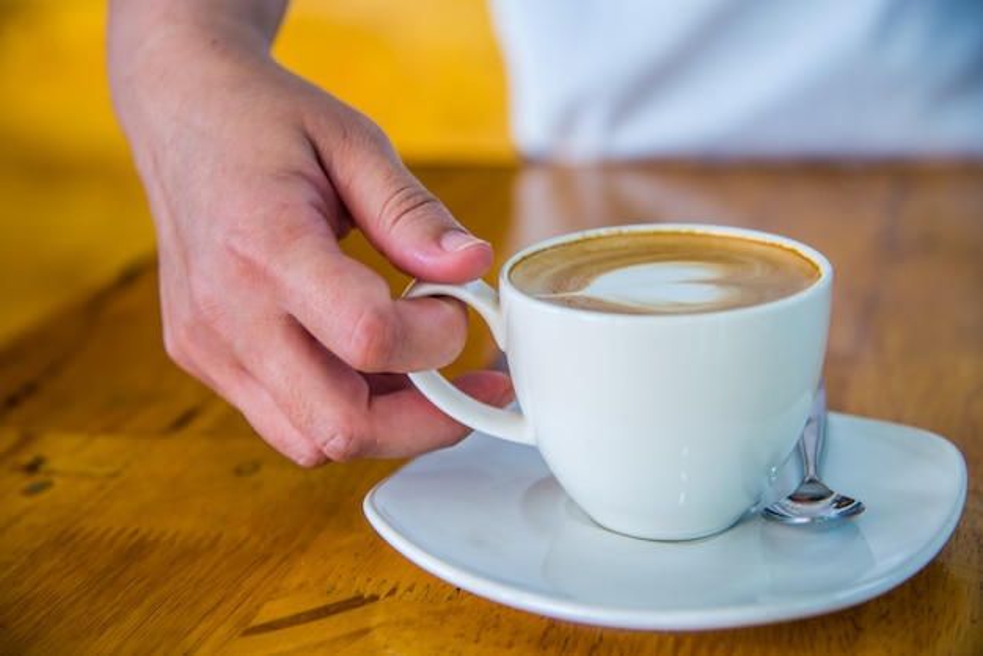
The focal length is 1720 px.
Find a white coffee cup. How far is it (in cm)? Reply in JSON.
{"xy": [654, 379], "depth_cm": 43.7}
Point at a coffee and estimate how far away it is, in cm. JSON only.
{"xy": [663, 272], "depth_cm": 48.9}
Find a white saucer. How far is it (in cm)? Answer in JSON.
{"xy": [671, 583], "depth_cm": 43.8}
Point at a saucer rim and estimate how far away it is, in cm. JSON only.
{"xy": [679, 615], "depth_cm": 41.1}
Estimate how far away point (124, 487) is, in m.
0.540
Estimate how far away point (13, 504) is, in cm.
53.2
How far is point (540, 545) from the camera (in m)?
0.462
